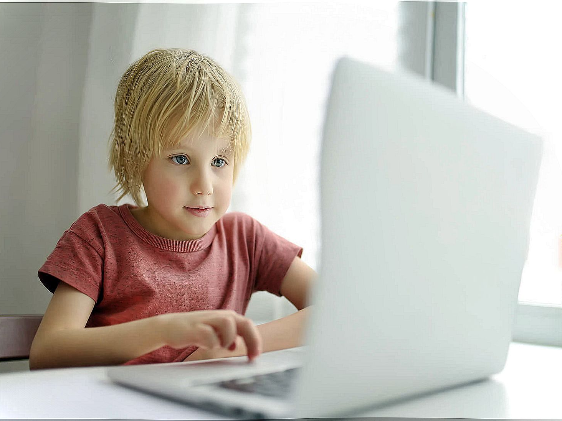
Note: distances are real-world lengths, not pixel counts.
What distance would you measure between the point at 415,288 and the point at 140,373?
25 cm

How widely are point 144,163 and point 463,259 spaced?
1.78 ft

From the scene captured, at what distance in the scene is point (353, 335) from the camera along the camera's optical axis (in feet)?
1.02

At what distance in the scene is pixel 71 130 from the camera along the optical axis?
1074 millimetres

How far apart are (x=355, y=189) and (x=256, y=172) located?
0.94 m

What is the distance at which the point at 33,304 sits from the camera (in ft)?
3.36

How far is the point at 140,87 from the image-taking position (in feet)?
2.69

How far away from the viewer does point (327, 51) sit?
122 cm

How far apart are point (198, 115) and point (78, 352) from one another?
372 millimetres

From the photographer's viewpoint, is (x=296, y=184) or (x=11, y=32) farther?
(x=296, y=184)

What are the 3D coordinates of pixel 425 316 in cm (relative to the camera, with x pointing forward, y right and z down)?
(37, 11, 8)

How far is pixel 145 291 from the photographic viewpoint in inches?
31.5

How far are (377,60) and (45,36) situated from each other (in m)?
0.75

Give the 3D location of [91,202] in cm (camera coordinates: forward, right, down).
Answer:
(109, -41, -2)

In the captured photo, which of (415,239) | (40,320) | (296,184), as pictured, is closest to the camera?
(415,239)

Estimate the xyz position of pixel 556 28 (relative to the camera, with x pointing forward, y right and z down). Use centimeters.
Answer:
(111, 61, -40)

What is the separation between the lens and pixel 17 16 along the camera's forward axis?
1.03m

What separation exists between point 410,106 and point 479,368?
0.28 meters

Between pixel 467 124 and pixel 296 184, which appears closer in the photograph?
pixel 467 124

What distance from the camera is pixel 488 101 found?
1182 mm

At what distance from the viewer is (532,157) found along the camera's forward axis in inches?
18.4

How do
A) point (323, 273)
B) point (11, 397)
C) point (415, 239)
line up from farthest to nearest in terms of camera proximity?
point (11, 397) → point (415, 239) → point (323, 273)

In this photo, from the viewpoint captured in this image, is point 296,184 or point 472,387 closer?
point 472,387
